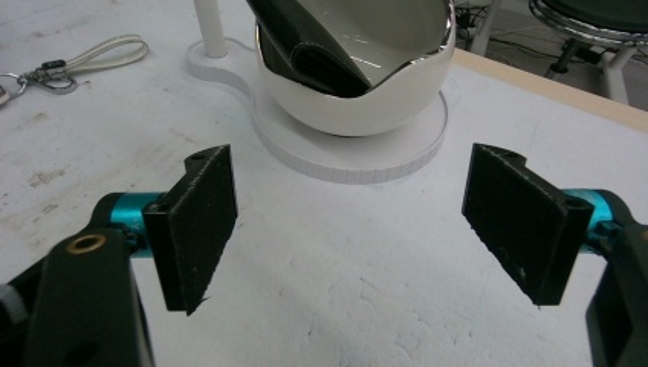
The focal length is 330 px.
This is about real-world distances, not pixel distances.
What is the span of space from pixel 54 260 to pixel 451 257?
0.20 metres

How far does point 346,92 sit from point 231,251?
119mm

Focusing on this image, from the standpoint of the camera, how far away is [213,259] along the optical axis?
90 millimetres

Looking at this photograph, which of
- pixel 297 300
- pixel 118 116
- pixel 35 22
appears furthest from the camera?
pixel 35 22

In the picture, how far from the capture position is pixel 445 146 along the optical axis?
27.2cm

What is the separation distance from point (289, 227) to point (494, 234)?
0.14 metres

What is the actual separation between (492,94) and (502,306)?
21.4 centimetres

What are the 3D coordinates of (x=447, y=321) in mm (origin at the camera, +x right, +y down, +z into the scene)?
(68, 77, 183)

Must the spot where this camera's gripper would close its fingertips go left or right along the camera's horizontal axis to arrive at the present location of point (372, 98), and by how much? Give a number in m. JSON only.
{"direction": "right", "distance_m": 0.019}

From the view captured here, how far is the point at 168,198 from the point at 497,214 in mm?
85

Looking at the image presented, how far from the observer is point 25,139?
25.7cm

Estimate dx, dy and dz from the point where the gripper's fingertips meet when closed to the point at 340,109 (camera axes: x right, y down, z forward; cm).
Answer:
(0.1, -5.1, 8.7)

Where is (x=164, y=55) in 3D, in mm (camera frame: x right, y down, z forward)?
(-163, -130, 339)

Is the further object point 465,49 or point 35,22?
point 465,49

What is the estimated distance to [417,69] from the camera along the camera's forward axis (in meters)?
0.19

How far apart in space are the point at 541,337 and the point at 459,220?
7.9 cm

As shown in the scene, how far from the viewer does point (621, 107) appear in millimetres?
326

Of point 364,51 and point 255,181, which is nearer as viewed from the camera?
point 255,181

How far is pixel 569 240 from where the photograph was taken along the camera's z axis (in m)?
0.07

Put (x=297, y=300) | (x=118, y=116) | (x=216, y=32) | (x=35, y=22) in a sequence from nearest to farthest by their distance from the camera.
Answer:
1. (x=297, y=300)
2. (x=118, y=116)
3. (x=216, y=32)
4. (x=35, y=22)

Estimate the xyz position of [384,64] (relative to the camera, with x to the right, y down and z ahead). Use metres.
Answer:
(0.050, -0.098, 0.275)

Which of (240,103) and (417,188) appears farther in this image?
(240,103)

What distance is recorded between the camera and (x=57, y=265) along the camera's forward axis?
6.1 cm

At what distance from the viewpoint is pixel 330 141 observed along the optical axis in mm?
251

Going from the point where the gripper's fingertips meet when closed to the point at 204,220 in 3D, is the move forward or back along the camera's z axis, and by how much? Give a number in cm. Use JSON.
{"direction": "back", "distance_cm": 2.6}

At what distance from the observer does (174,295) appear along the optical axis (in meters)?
0.08

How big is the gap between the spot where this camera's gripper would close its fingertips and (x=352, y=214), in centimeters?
11.5
